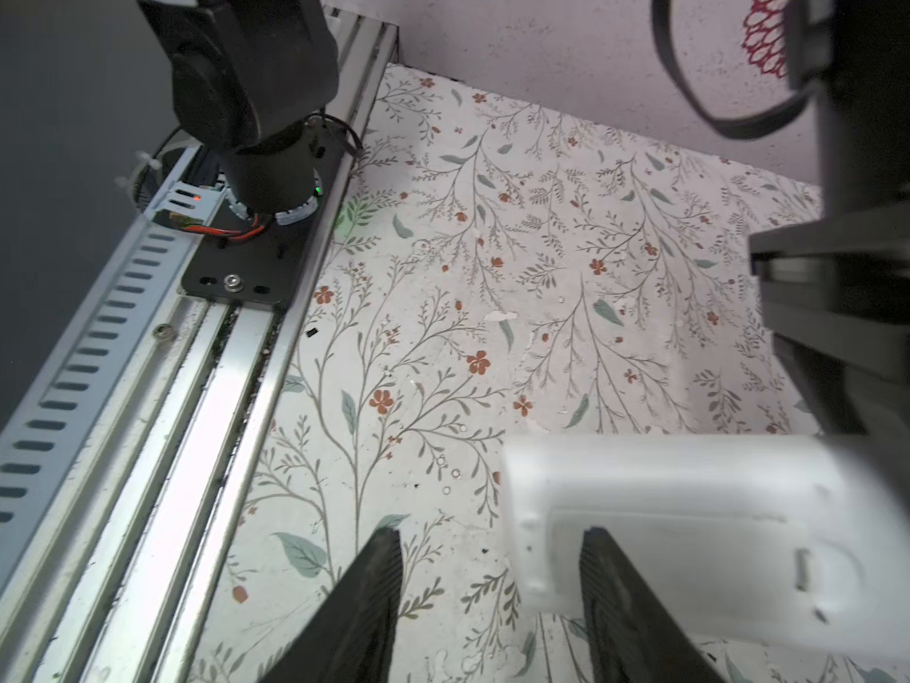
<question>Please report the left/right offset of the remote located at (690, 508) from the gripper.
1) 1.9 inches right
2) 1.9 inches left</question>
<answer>1)</answer>
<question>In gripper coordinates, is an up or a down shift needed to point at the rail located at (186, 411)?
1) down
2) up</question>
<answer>1)</answer>
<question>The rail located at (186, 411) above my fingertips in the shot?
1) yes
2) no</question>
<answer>1)</answer>
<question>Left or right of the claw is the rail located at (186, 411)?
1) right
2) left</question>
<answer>2)</answer>
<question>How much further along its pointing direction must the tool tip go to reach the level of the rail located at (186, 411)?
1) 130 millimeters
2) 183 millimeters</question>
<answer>1)</answer>
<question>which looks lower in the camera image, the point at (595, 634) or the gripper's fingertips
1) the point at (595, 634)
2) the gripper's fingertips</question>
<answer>1)</answer>
